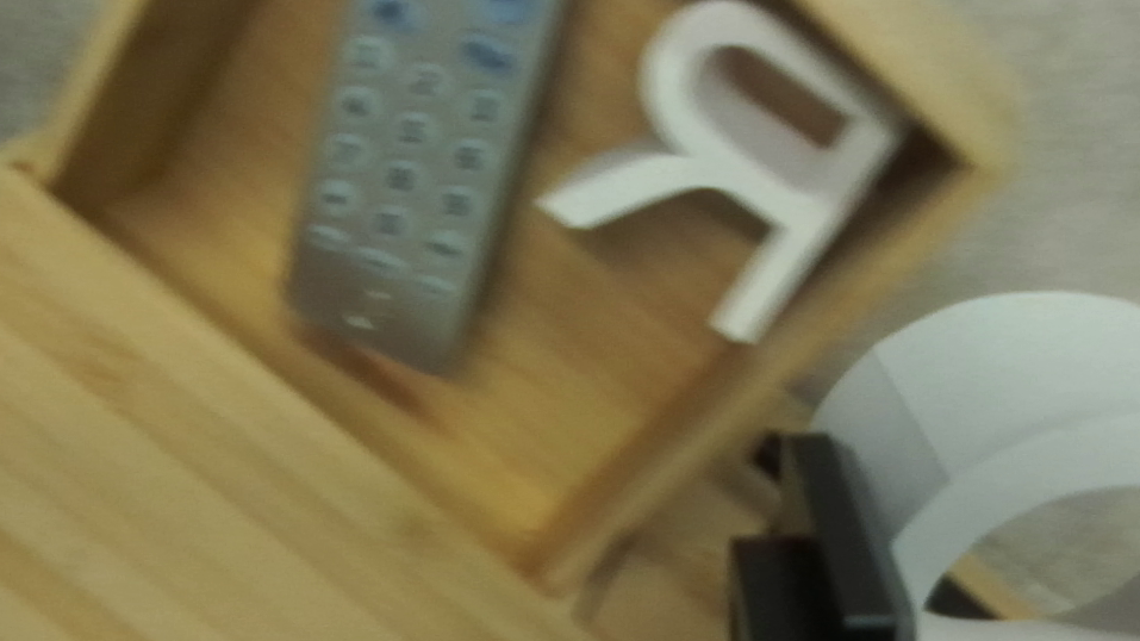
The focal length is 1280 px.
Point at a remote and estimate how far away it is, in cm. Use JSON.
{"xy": [444, 95], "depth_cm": 30.4}
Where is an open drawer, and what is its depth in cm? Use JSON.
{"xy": [895, 13], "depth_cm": 25.7}
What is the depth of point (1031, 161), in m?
0.377
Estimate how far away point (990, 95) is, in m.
0.264
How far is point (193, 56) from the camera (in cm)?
32.3
